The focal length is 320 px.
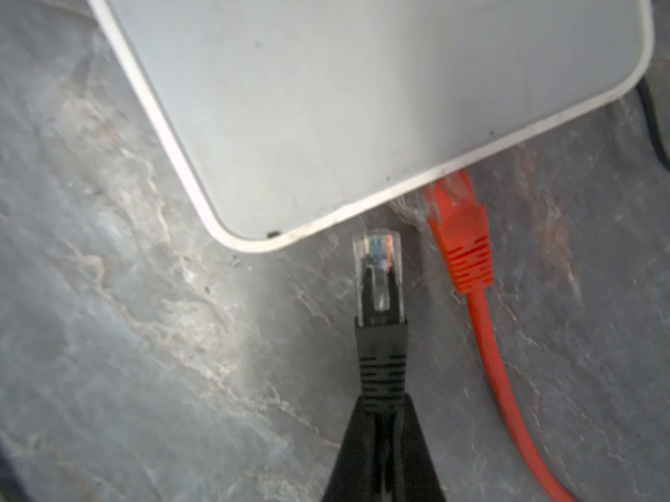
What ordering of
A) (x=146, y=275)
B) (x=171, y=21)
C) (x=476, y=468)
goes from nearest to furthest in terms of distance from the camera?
(x=171, y=21) < (x=146, y=275) < (x=476, y=468)

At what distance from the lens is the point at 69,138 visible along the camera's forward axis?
0.273 ft

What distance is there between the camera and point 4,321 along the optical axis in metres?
0.095

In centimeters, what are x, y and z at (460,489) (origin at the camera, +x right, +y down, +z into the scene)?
(4.7, 8.2, 11.7)

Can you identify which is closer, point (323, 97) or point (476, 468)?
point (323, 97)

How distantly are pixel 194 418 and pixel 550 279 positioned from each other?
11.7 cm

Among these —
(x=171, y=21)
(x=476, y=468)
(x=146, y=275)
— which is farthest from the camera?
(x=476, y=468)

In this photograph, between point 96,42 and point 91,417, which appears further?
point 91,417

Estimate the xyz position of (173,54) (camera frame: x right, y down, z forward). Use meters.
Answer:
(-0.031, -0.037, 0.066)

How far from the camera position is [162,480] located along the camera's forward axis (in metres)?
0.110

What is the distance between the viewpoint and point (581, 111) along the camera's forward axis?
70 mm

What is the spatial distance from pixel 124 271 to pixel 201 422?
0.154 ft

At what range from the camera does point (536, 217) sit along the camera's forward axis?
3.58 inches

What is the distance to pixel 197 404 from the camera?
0.103 m

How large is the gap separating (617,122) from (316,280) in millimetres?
101

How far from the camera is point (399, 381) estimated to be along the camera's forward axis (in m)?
0.081

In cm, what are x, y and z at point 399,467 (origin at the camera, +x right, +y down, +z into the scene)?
(1.4, 4.3, 6.9)

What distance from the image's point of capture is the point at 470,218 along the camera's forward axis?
7.7cm

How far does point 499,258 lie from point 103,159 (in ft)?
0.359

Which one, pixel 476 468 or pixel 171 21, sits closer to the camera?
pixel 171 21

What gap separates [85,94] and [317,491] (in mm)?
126

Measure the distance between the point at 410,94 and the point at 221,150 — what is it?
0.044 metres

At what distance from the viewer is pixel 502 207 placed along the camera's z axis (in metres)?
0.090
